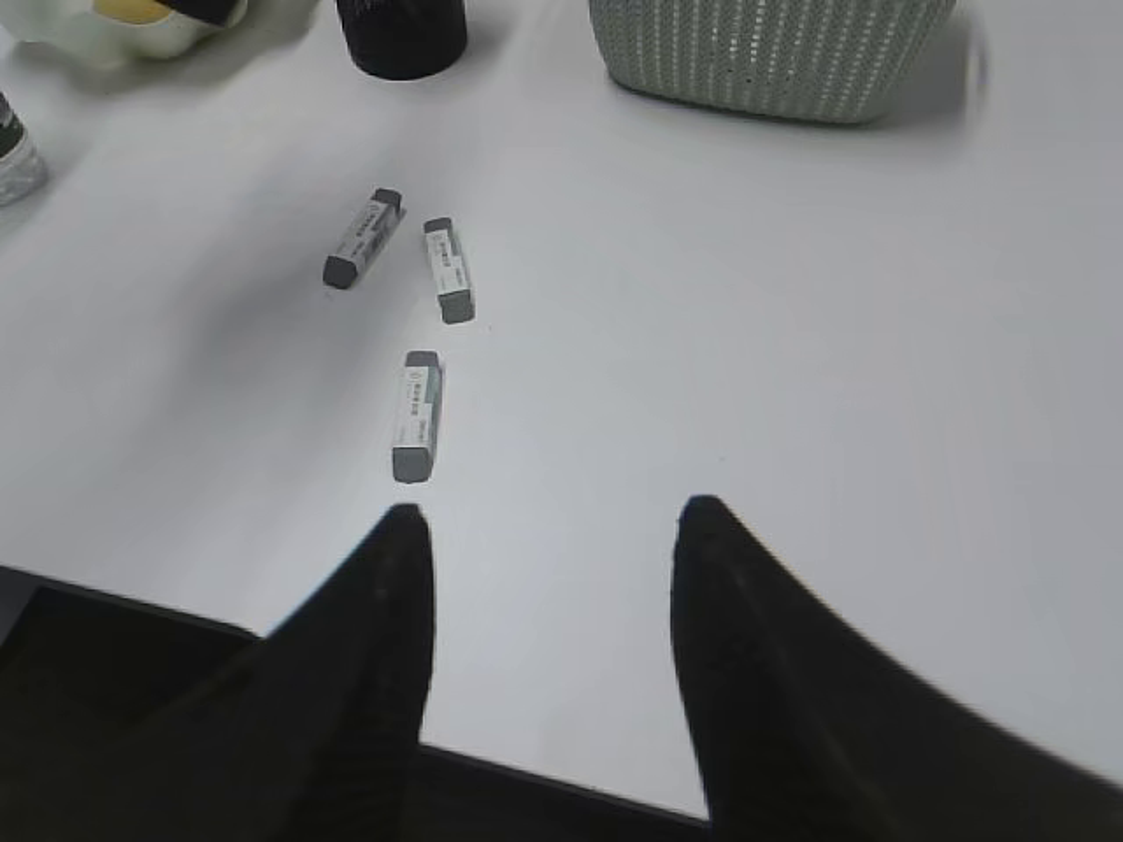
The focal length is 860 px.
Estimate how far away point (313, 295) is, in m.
0.42
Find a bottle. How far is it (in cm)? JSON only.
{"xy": [21, 165], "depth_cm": 46.0}
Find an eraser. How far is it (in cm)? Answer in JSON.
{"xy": [446, 258], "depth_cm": 42.0}
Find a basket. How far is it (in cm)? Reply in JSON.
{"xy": [797, 60], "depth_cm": 44.0}
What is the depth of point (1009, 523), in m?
0.34
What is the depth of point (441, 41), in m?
0.50
